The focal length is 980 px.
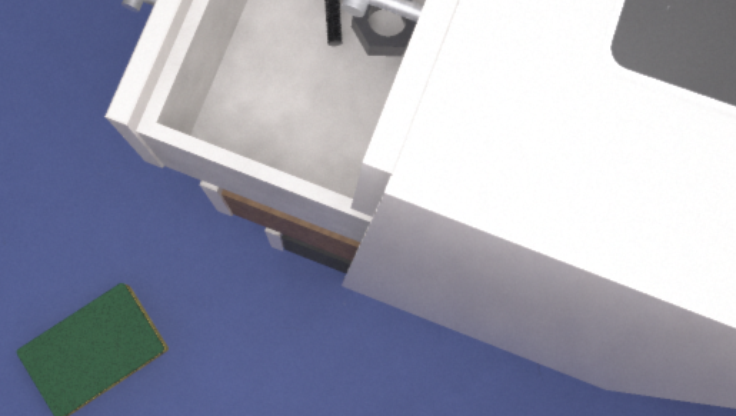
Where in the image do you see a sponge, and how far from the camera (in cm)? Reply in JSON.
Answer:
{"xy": [92, 350], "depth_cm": 83.7}

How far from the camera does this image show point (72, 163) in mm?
889

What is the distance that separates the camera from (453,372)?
2.895 feet

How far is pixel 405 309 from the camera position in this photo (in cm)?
87.0

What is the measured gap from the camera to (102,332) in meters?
0.840

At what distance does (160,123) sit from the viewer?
1.738ft

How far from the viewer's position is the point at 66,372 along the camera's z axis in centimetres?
83.3

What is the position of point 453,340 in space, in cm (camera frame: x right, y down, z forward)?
(7.6, 11.8, 88.6)

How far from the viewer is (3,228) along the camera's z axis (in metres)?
0.877

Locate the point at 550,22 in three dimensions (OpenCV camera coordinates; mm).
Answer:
(67, -69, 365)

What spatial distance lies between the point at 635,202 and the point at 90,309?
0.596 metres

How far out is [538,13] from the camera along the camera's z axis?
0.365 meters
